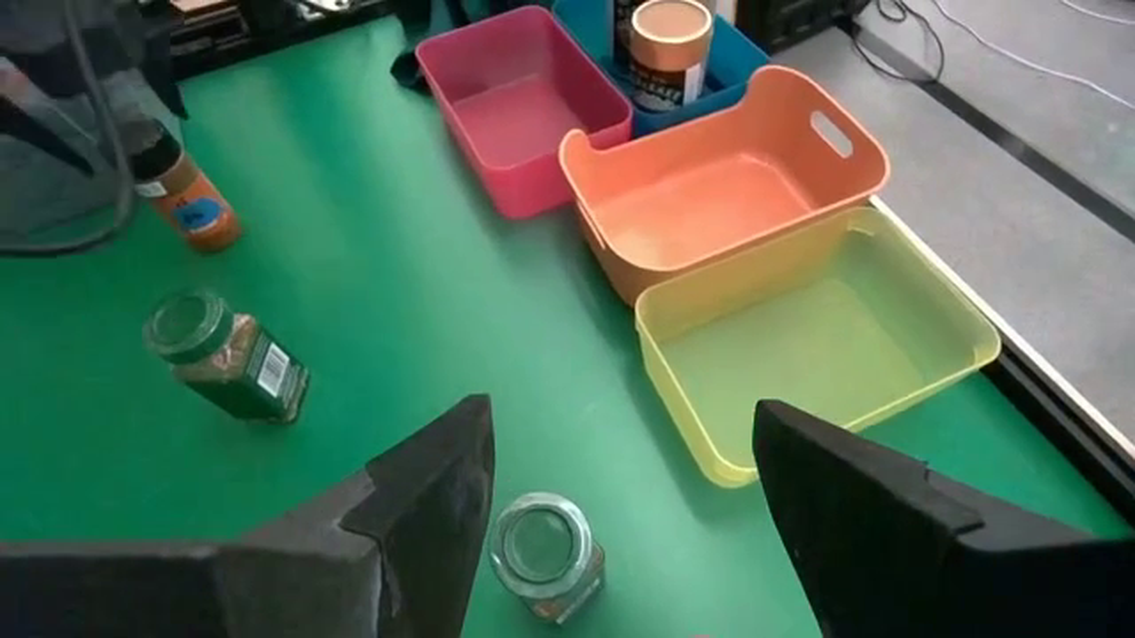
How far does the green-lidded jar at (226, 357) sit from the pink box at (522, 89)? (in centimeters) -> About 38 centimeters, straight-line.
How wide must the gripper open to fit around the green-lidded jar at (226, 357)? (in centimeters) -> roughly 5 centimeters
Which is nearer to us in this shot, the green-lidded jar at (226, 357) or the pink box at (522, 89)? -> That would be the green-lidded jar.
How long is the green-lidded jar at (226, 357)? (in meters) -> 0.11 meters or so.
